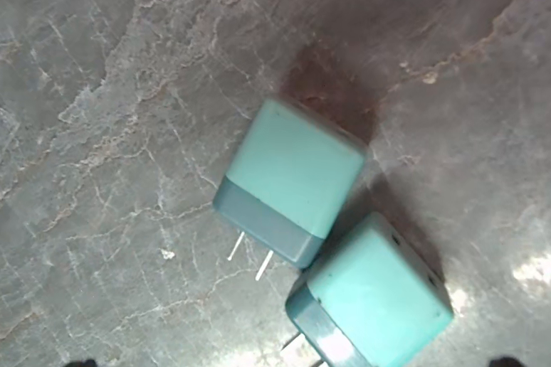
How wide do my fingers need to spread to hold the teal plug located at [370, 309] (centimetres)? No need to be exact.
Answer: The teal plug located at [370, 309] is approximately 5 cm in width.
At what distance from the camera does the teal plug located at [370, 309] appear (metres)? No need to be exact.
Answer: From where the picture was taken, the teal plug located at [370, 309] is about 0.16 m away.
